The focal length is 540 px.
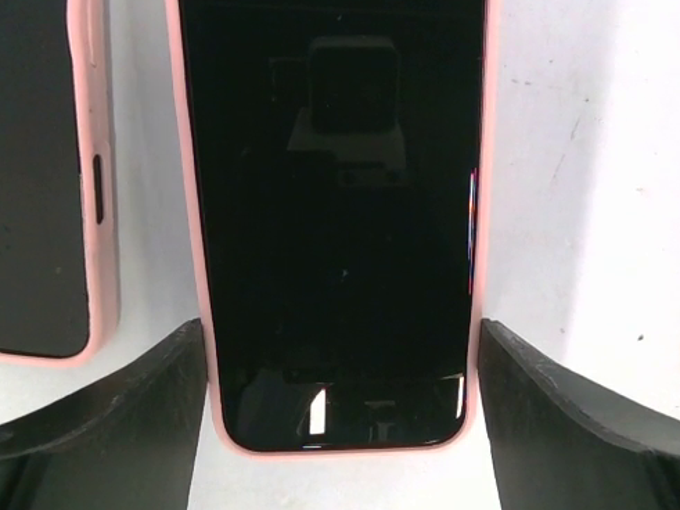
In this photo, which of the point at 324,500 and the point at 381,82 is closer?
the point at 381,82

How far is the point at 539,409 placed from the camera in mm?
94

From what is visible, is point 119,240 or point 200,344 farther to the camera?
point 119,240

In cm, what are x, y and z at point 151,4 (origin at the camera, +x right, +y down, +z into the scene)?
(-4.7, -6.2, 13.6)

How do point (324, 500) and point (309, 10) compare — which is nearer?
point (309, 10)

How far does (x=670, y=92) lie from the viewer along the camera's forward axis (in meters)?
0.130

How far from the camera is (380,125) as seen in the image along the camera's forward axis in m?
0.121

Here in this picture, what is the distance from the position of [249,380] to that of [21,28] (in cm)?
10.2

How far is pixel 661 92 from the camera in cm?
13.1

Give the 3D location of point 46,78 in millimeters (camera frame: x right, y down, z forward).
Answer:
(-72, -43, 134)

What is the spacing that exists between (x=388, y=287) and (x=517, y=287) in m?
0.040

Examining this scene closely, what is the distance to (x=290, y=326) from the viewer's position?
0.135 meters

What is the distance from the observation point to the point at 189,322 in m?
0.144

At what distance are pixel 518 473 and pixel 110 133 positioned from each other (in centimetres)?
13.0

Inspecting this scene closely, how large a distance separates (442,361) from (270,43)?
0.282ft

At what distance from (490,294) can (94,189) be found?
0.361ft

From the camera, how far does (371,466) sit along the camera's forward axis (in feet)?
0.554

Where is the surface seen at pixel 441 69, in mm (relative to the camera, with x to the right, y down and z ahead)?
(22, -40, 118)

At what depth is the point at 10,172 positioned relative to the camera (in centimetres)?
14.3

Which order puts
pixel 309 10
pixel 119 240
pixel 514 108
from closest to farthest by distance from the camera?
pixel 309 10 → pixel 514 108 → pixel 119 240

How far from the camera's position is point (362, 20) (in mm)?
115

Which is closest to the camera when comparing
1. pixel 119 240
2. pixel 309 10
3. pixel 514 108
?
pixel 309 10

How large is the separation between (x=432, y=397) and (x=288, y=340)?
0.040m
